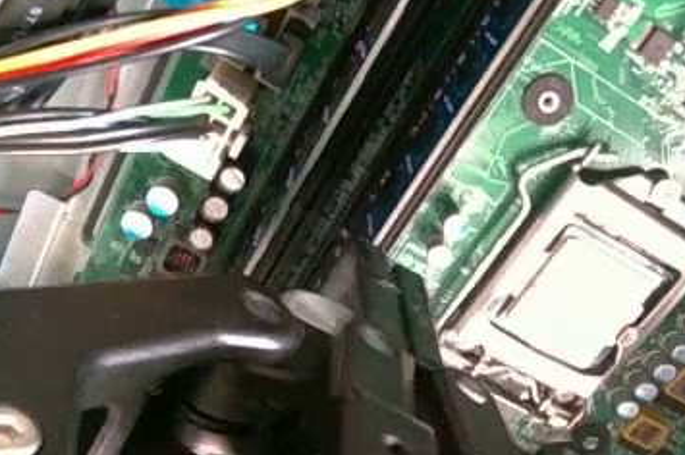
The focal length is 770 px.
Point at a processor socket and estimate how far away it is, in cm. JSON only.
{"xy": [587, 276], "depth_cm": 19.7}
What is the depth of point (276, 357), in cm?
11.6
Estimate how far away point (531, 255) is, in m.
0.20
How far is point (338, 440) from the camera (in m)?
0.09
